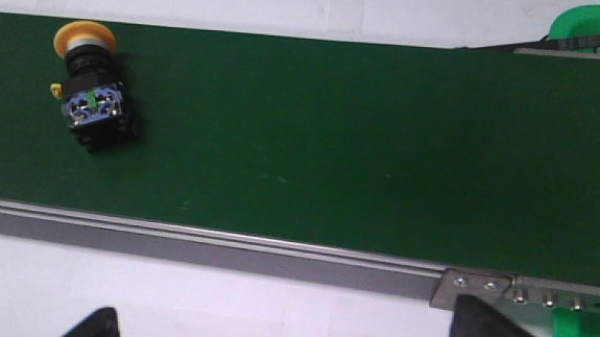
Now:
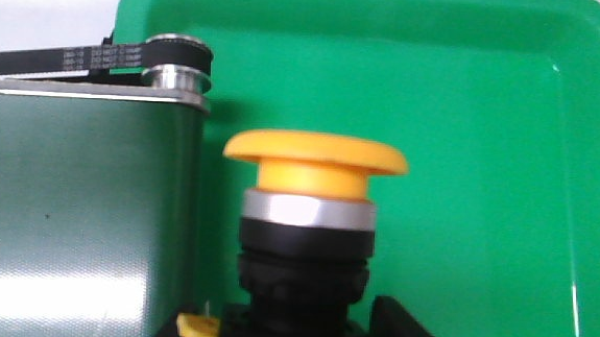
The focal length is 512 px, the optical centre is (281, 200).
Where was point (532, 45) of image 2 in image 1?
out of view
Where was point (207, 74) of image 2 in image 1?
out of view
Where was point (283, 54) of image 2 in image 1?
out of view
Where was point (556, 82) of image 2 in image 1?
out of view
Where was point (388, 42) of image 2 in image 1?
out of view
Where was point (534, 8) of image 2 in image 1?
out of view
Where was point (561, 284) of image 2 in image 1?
out of view
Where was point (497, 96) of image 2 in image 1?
out of view
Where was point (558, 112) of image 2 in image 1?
out of view
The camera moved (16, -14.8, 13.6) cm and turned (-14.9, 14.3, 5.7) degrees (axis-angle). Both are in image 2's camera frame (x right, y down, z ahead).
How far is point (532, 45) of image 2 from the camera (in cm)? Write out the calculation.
In image 1: out of view, so can't triangulate
Depth by eye ~ 29.0 cm
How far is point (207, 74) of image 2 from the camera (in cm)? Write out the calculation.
In image 1: out of view, so can't triangulate
Depth by eye ~ 20.5 cm
